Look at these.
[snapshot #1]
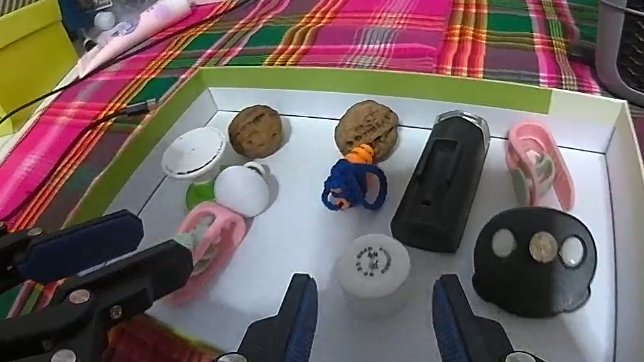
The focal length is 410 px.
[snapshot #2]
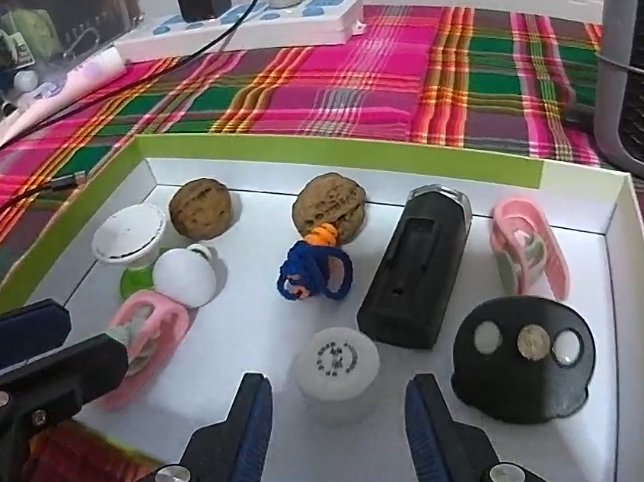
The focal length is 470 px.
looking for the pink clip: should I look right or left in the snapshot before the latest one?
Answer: left
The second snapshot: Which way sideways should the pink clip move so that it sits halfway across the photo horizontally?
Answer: right
